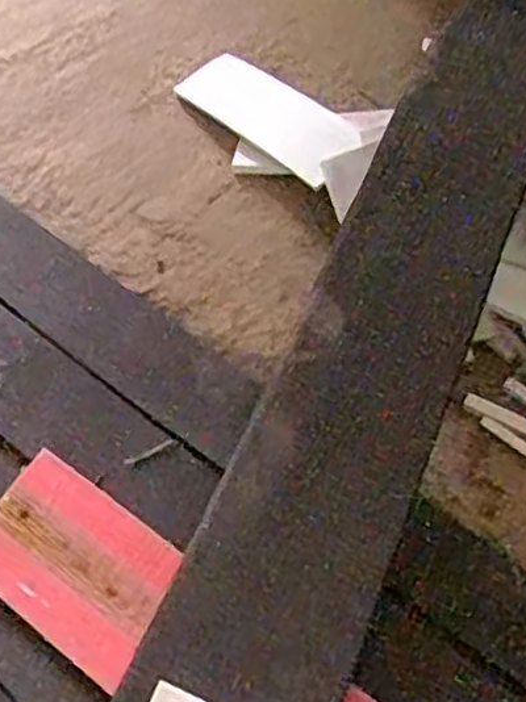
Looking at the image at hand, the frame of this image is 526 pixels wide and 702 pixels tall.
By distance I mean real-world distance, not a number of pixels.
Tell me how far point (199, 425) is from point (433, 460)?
9.20 inches

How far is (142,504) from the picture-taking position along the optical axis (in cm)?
79.3

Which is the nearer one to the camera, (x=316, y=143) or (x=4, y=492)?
(x=4, y=492)

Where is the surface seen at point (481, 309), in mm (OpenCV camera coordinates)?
(227, -44, 867)

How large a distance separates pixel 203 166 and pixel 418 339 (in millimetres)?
358

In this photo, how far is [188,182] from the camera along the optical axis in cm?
101.7

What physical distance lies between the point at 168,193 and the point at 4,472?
39.6cm

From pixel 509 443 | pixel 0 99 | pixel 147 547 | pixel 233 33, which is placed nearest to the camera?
pixel 147 547

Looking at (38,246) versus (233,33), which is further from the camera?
(233,33)

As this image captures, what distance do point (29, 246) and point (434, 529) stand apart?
0.553m

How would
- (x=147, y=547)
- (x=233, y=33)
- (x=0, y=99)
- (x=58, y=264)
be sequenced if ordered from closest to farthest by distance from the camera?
1. (x=147, y=547)
2. (x=58, y=264)
3. (x=0, y=99)
4. (x=233, y=33)

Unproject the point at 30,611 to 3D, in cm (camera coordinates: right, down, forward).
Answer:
(-20.3, 22.7, 72.9)

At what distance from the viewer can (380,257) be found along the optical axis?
2.899 feet

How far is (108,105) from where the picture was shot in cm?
109.7

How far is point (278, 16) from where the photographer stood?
1.208 metres

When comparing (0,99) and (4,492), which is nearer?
(4,492)

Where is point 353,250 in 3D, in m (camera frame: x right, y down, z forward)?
(0.096, -0.108, 0.887)

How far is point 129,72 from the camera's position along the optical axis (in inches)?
44.32

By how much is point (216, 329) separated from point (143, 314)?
0.087m

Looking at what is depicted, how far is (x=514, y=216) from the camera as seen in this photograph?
0.868m

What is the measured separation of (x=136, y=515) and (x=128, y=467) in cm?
6.1

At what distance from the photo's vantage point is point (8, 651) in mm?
731

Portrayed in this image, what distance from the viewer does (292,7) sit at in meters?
1.194
